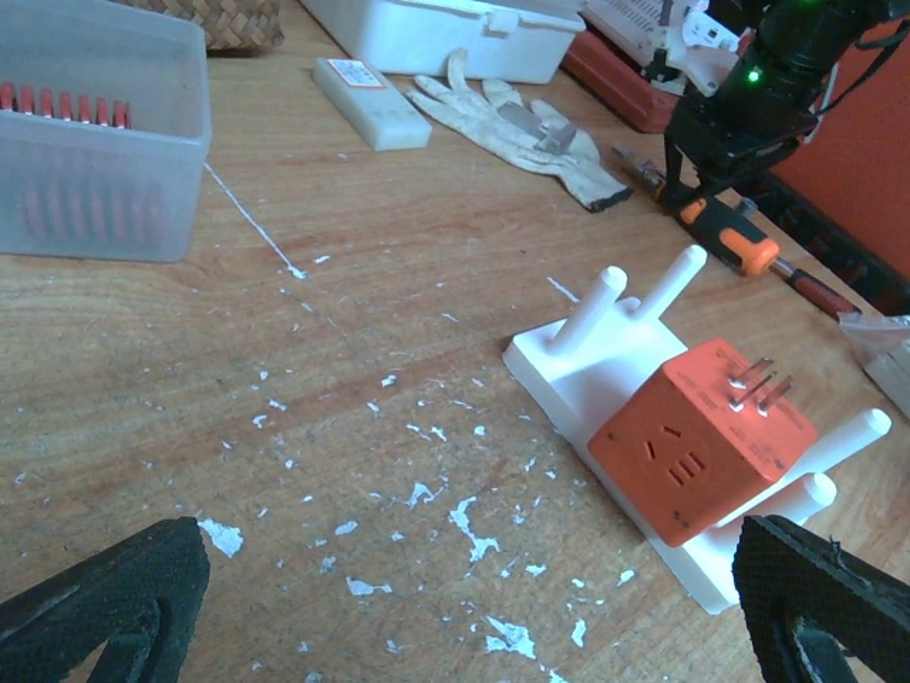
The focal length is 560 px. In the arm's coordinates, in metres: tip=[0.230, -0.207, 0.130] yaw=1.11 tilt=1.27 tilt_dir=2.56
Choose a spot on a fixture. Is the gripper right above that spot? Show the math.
Fixture: pixel (569, 373)
Going straight down, the gripper lands: below the picture
Offset right in the picture ≈ 0.093 m
Offset up in the picture ≈ 0.156 m
Picture right, in the arm's axes = (cos(yaw), sin(yaw)) = (cos(1.11), sin(1.11)) = (0.445, 0.896)
Picture up, in the arm's axes = (-sin(yaw), cos(yaw)) = (-0.896, 0.445)
Move = offset right * picture right + offset up * picture up = 0.093 * (0.445, 0.896) + 0.156 * (-0.896, 0.445) = (-0.098, 0.153) m
Target = tip + move = (0.230, -0.207) + (-0.098, 0.153) = (0.132, -0.054) m
Distance to move = sqrt((-0.098)^2 + 0.153^2) = 0.182 m
Lined up (within 0.02 m)? 0.182 >= 0.02, so no
